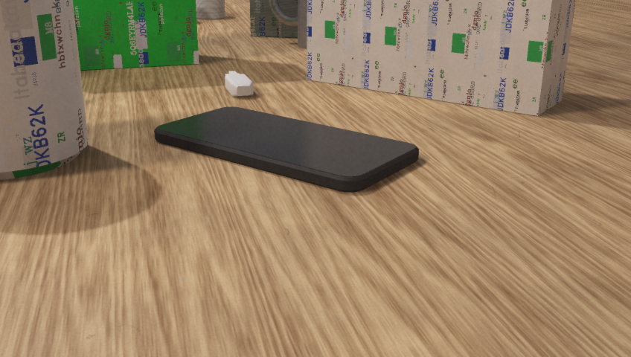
(1) Distance of the phone at pixel x=290, y=147 from the lens? A rough figure will do.
Solution: 38 cm
(2) How far apart, point to point, are the phone at pixel x=290, y=147 and the plug at pixel x=239, y=85? A rough figure will do.
Solution: 15 cm
(3) Can you tell me which is farther away, the spot at pixel x=27, y=83 or the spot at pixel x=303, y=35?
Solution: the spot at pixel x=303, y=35
(4) is the spot at pixel x=81, y=53 more distant from the lens than the plug at pixel x=239, y=85
True or false?
Solution: true
(5) Is the spot at pixel x=78, y=68 nearer the camera than the spot at pixel x=215, y=114 is? True or false?
Solution: true
(6) Find the depth of the spot at pixel x=296, y=2. A rough figure will do.
Solution: 78 cm
(7) is the spot at pixel x=327, y=195 closer than 40 cm to the camera
True or false?
Solution: true
